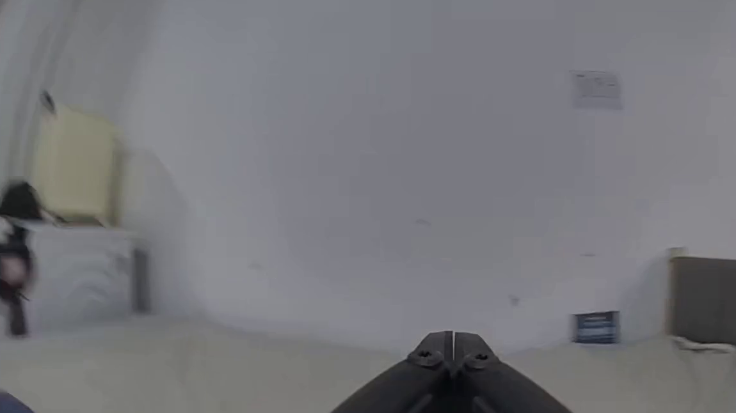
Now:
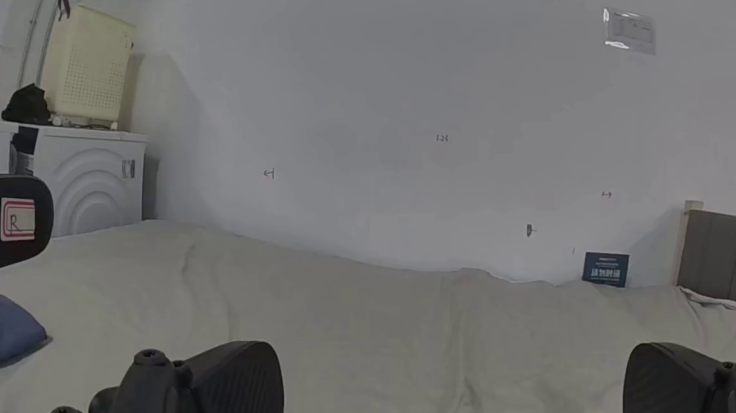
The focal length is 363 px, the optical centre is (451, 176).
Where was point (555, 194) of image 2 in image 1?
[536, 262]
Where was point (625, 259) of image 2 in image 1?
[614, 315]
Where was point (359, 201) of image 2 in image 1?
[344, 287]
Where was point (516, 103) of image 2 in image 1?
[487, 178]
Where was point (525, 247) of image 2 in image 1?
[511, 316]
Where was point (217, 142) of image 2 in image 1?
[202, 235]
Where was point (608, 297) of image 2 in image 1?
[599, 357]
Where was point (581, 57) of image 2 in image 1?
[547, 124]
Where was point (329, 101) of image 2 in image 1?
[306, 192]
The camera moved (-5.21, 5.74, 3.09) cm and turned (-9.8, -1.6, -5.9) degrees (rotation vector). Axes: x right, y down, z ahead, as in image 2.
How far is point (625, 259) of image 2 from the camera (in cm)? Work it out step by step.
Same point in image 1: (614, 315)
Lens distortion: too large to triangulate
Depth by eye ≈ 122.1 cm
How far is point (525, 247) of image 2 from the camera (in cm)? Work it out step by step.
Same point in image 1: (511, 316)
Lens distortion: too large to triangulate
Depth by eye ≈ 123.6 cm
